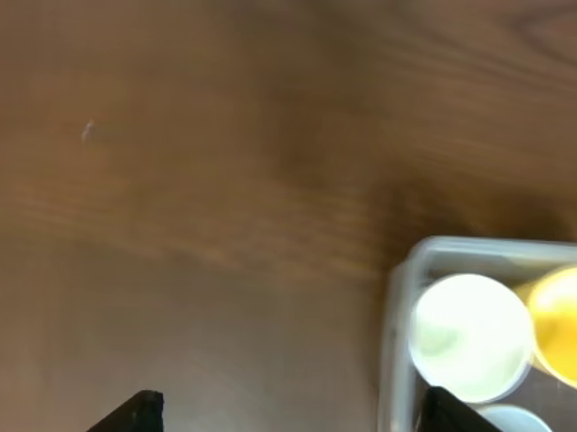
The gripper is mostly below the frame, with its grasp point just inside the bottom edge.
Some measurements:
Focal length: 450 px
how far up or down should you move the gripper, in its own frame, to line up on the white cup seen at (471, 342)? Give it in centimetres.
Down by 10.3 cm

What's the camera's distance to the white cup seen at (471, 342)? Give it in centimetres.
About 28.3 cm

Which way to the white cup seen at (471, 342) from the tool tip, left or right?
Right

